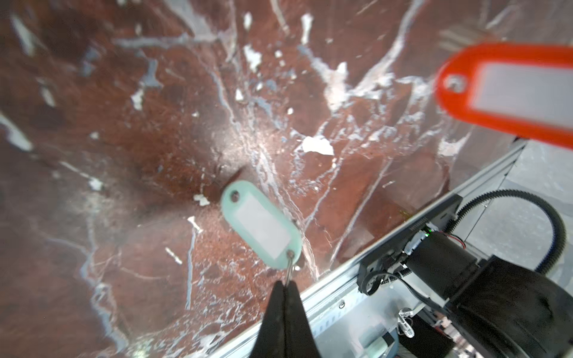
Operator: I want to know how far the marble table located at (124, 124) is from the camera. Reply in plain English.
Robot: The depth is 0.074 m.
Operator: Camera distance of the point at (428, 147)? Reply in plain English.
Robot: Depth: 0.199 m.
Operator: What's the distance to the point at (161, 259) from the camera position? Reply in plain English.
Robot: That's 0.109 m.
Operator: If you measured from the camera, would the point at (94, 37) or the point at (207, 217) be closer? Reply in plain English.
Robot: That would be the point at (94, 37).
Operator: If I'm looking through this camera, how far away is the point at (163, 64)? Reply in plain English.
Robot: 0.072 m, roughly.
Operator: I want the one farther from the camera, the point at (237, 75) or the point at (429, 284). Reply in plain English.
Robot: The point at (429, 284), I'd say.
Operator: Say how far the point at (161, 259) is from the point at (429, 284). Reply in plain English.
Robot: That's roughly 0.302 m.
